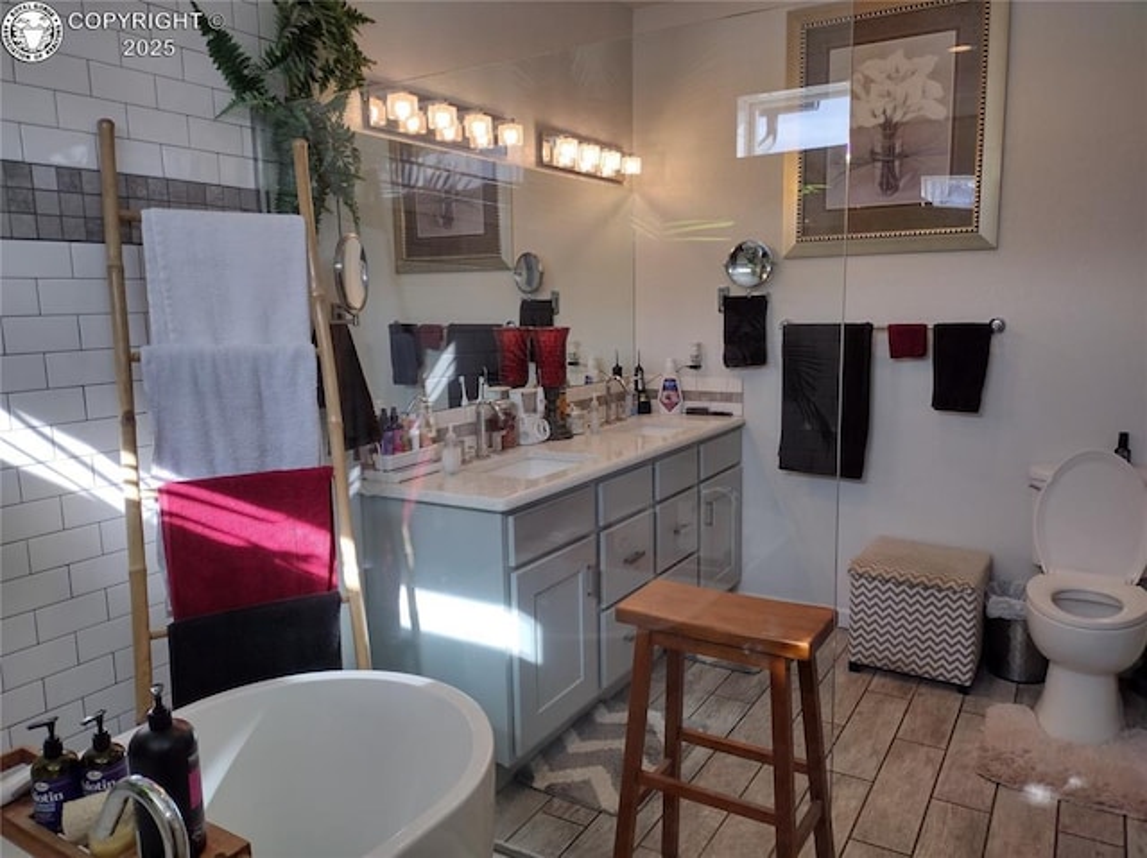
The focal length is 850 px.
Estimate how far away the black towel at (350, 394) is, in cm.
247.7
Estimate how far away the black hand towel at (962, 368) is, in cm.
325.6
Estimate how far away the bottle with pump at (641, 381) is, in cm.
363.9
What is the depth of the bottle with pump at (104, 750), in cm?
120.4
